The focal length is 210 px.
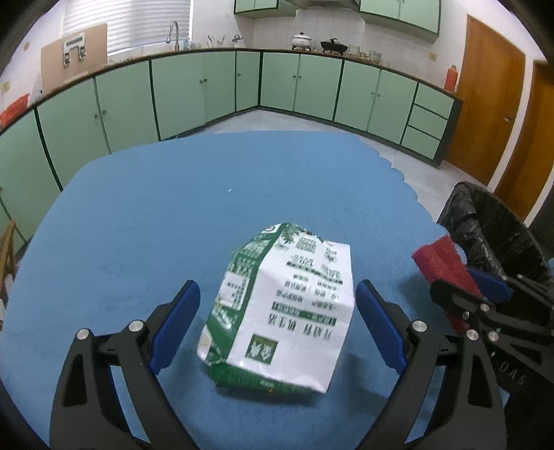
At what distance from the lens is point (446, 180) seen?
1.476m

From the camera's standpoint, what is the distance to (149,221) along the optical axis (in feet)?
0.599

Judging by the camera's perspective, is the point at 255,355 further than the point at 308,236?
No

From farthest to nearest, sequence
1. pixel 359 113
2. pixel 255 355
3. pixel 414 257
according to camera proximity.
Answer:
pixel 359 113
pixel 414 257
pixel 255 355

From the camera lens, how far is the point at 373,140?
72.49 inches

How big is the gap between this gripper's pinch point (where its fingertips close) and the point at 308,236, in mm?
44

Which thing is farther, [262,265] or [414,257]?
[414,257]

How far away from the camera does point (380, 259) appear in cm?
17.0

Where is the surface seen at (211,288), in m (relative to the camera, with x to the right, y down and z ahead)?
(-0.049, 0.044, 0.142)

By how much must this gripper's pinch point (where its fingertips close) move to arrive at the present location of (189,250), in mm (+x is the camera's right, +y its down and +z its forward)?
(-74, -16, 34)

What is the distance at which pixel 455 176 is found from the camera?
5.240 ft

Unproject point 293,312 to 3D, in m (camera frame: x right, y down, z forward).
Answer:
(0.008, 0.043, 0.102)

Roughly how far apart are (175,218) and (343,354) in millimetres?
183

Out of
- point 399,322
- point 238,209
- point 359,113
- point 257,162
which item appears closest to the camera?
point 399,322

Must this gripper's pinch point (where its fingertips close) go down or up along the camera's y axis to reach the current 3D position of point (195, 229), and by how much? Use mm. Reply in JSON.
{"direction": "up", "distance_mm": 33}

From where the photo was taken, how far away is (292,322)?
0.330 feet

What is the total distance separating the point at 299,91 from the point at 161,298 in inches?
92.27

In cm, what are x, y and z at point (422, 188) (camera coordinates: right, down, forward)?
(106.2, -28.3, 129.1)

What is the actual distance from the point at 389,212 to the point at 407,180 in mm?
1439

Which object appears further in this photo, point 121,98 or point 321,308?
point 121,98

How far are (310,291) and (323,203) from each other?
13.2 centimetres

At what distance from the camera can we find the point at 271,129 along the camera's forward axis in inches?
69.50

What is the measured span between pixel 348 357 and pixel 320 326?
0.044 meters

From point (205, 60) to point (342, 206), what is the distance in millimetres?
1872

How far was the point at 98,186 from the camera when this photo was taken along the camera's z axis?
223mm

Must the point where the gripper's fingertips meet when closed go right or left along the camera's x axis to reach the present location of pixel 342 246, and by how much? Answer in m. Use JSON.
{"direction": "right", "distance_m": 0.050}

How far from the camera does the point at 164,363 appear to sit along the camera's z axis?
0.202 ft
